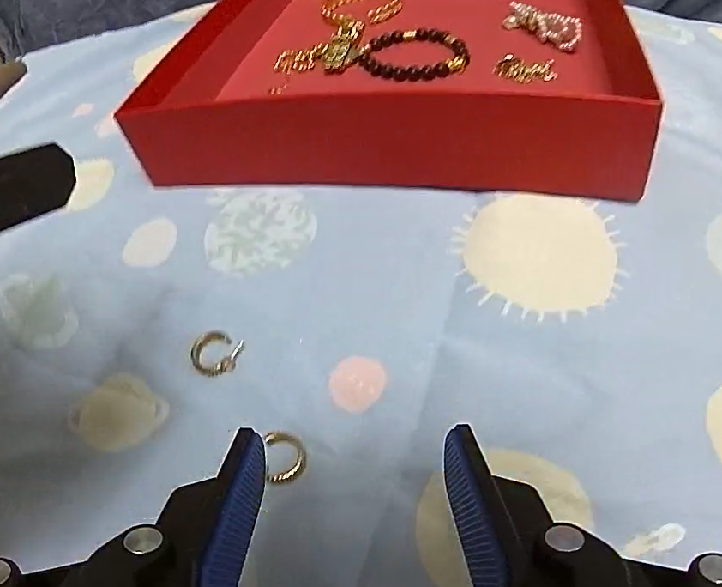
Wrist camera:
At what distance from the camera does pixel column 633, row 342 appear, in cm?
16.5cm.
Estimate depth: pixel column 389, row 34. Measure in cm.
30.7cm.
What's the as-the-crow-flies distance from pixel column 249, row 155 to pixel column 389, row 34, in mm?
146mm.
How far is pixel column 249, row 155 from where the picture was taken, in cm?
22.8cm.
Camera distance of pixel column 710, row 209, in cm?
19.2cm.
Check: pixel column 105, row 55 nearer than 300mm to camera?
No.
